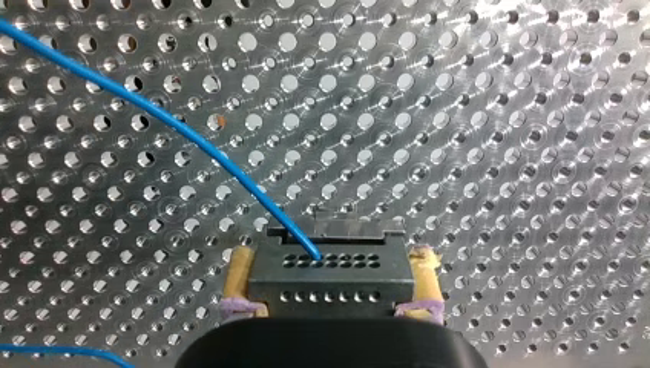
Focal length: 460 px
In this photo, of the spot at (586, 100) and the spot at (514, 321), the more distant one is the spot at (514, 321).
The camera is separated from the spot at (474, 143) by 26.4 centimeters.
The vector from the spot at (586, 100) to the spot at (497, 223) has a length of 8.4 centimeters.
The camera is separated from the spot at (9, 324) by 29.3 centimeters.
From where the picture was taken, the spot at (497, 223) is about 28.2 centimeters away.
